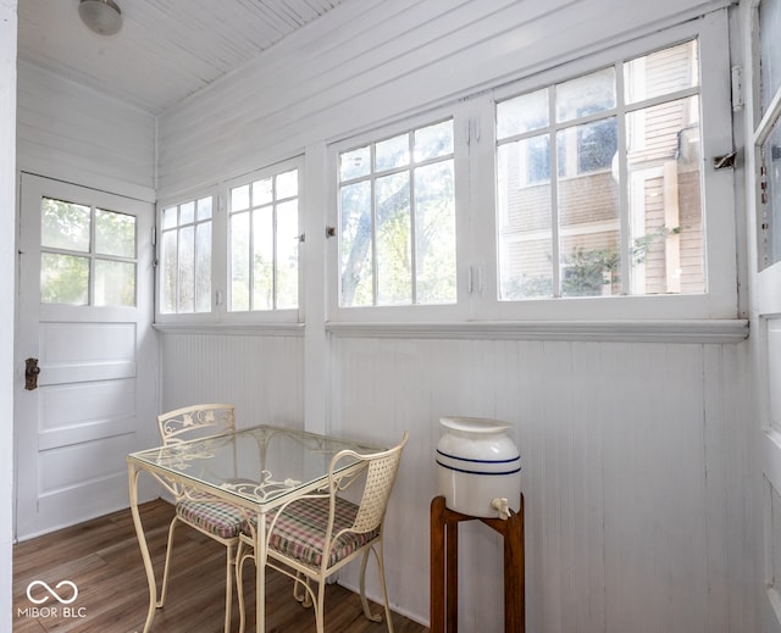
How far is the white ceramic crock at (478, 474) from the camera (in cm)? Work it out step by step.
Endpoints: (479, 417), (479, 518)
True size ≈ 31.7 cm
Size in the image = 518 - 417 = 101 px
Focal length ≈ 400 px
Distance = focal length · true size / size in the image = 400 · 31.7 / 101 = 125.5 cm
